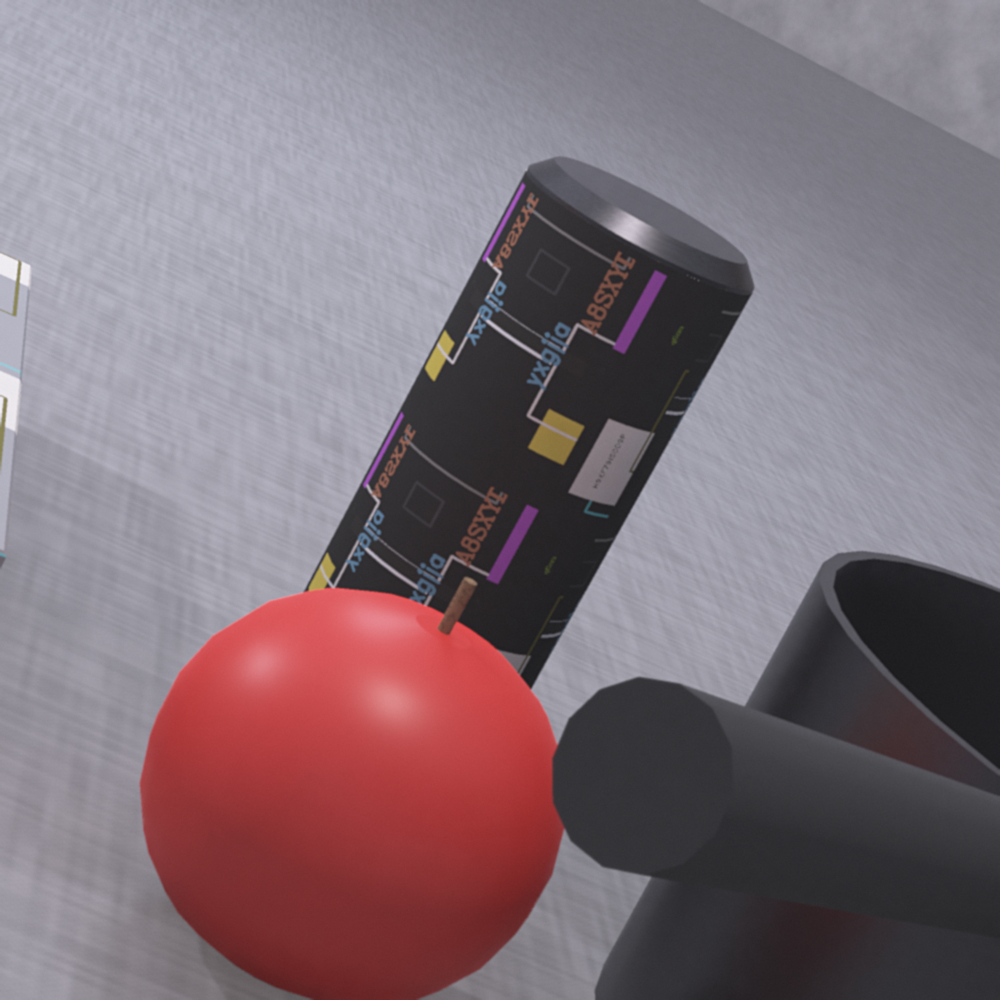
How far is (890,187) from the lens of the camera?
2.441 meters

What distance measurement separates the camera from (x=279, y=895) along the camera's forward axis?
17.48 inches

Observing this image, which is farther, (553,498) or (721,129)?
(721,129)

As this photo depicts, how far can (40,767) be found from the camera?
509mm

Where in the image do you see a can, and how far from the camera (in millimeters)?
[542,408], 546 millimeters

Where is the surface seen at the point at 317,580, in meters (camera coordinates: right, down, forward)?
(-0.039, 0.017, 0.577)

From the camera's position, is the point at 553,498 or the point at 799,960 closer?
the point at 799,960

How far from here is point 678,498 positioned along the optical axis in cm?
95.6

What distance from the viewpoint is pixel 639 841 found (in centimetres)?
30.0

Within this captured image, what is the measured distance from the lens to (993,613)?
590 mm

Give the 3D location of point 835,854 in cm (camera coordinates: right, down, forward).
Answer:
(4.1, 4.3, 33.2)

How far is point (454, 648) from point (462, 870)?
1.54 inches

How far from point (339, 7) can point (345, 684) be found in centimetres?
129.9

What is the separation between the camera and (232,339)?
85.4 centimetres

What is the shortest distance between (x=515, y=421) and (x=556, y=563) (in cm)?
3.2

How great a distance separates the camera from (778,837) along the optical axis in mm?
313

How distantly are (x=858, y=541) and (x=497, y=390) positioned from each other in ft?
1.669

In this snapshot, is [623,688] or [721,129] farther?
[721,129]
